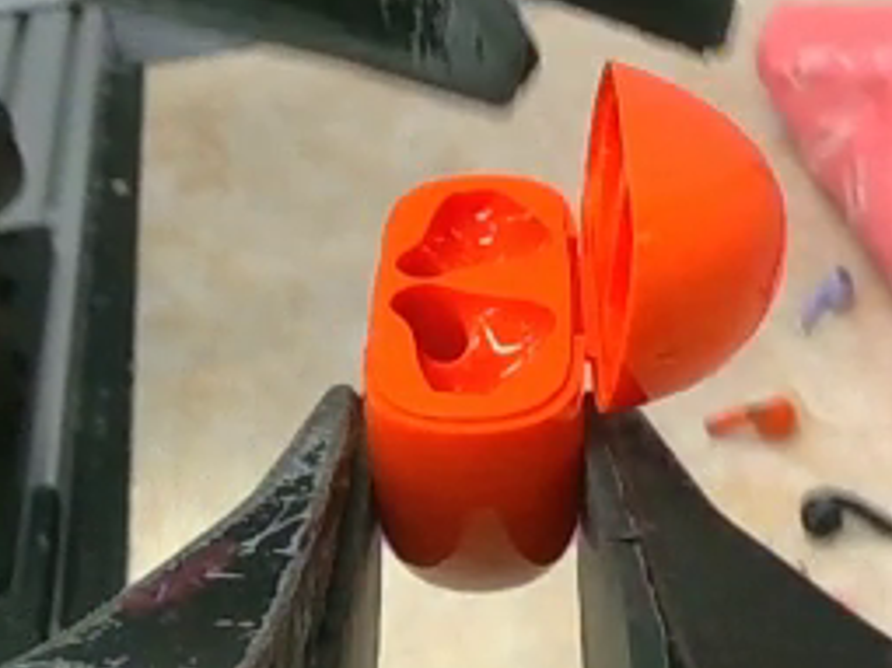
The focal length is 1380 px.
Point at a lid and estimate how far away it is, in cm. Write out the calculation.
Pixel: (680, 190)
Edge pixels: (682, 92), (682, 386)
Apparent size = 386 - 92 = 294 px
Actual size ≈ 2.8 cm
Depth = focal length * actual size / apparent size = 1380 * 2.8 / 294 = 13.1 cm
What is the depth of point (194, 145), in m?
0.669
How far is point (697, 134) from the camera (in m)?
0.127
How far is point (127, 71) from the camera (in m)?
0.743
